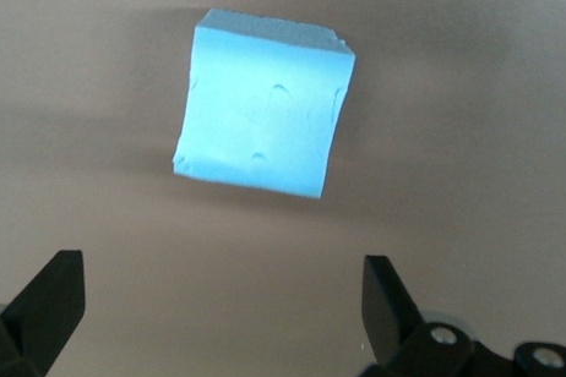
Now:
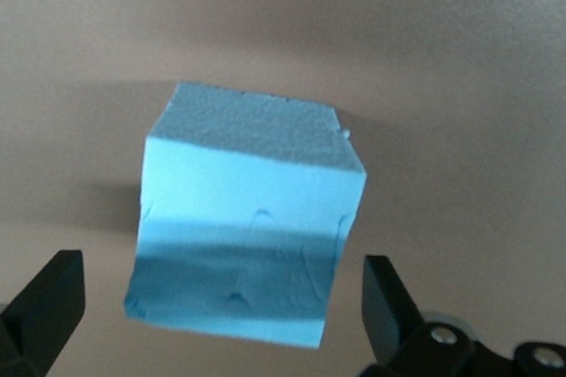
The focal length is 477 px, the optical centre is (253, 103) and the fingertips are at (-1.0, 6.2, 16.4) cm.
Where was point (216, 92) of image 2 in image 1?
[240, 15]
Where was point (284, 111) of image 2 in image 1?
[295, 27]
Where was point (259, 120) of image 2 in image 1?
[275, 28]
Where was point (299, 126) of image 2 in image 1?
[306, 33]
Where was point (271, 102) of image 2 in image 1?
[284, 22]
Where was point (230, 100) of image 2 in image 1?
[253, 19]
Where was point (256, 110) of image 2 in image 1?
[273, 24]
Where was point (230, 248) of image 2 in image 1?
[254, 113]
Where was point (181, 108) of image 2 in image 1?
[217, 18]
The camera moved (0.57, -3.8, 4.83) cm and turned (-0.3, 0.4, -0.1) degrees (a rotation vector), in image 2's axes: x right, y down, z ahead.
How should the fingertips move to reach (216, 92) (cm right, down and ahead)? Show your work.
Match in image 1: (240, 15)
Lens distortion: small
Corrected for the turn = (240, 15) rotated by (0.3, -0.4, 0.1) degrees = (237, 12)
Shift in y = 12 - 92 = -80 px
Pixels from centre = 12 - 103 = -91 px
Depth = (focal length · move down - pixels from centre · move ahead) / shift = (477 · (-3.8) - (-91) · 4.83) / (-80) = (-1812.6 - (-439.53)) / (-80) = -1373.07 / (-80) = 17.2 cm
Right of the camera = (x - centre x) · depth / focal length = (216 - 253) · 17.2 / 477 = -1.3 cm
Down from the camera = (y - centre y) · depth / focal length = (92 - 103) · 17.2 / 477 = -0.4 cm
Offset = (right, down, depth) - fingertips = (-1.3, -0.4, 17.2) - (-1.0, 6.2, 16.4) = (-0.3, -6.6, 0.8) cm
Between the fingers? no
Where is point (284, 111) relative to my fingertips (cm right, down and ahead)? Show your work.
Match in image 1: (295, 27)
Lens distortion: small
Corrected for the turn = (295, 27) rotated by (0.3, -0.4, 0.1) degrees = (292, 25)
Shift in y = 25 - 111 = -86 px
Pixels from centre = 25 - 103 = -78 px
Depth = (focal length · move down - pixels from centre · move ahead) / shift = (477 · (-3.8) - (-78) · 4.83) / (-86) = (-1812.6 - (-376.74)) / (-86) = -1435.86 / (-86) = 16.7 cm
Right of the camera = (x - centre x) · depth / focal length = (284 - 253) · 16.7 / 477 = 1.1 cm
Down from the camera = (y - centre y) · depth / focal length = (111 - 103) · 16.7 / 477 = 0.3 cm
Offset = (right, down, depth) - fingertips = (1.1, 0.3, 16.7) - (-1.0, 6.2, 16.4) = (2.1, -5.9, 0.3) cm
Between the fingers? no
